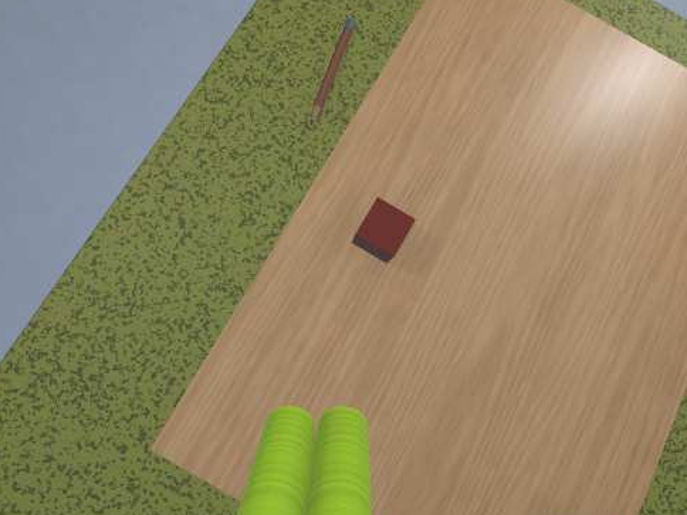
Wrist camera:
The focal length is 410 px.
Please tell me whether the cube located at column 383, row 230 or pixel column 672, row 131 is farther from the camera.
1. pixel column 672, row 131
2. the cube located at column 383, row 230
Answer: 1.
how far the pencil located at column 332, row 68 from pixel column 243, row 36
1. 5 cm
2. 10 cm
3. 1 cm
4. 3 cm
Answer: 2.
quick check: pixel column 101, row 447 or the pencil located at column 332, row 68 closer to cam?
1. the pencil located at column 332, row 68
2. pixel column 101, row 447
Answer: 2.
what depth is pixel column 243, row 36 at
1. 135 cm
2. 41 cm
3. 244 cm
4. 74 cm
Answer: 2.
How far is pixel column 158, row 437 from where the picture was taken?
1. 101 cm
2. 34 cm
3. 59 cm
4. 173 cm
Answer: 2.
